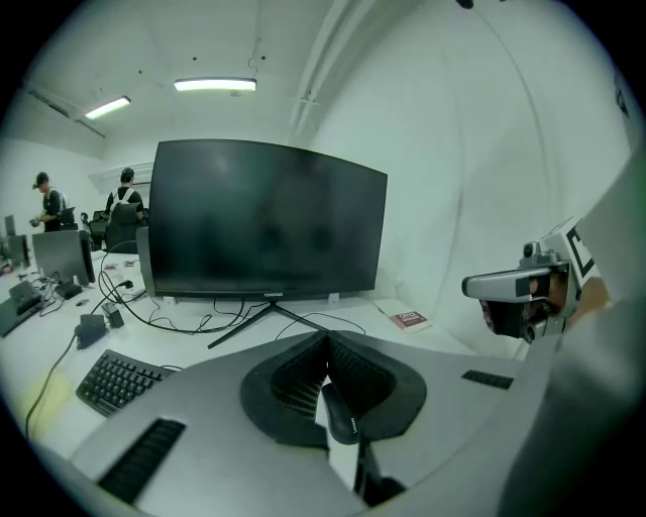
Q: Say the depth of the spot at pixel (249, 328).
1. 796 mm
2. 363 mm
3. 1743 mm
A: 2
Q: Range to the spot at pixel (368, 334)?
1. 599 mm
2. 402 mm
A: 2
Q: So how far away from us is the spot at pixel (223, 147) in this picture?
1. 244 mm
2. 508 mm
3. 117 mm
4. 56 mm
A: 1
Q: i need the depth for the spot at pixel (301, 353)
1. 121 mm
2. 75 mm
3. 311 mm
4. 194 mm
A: 2
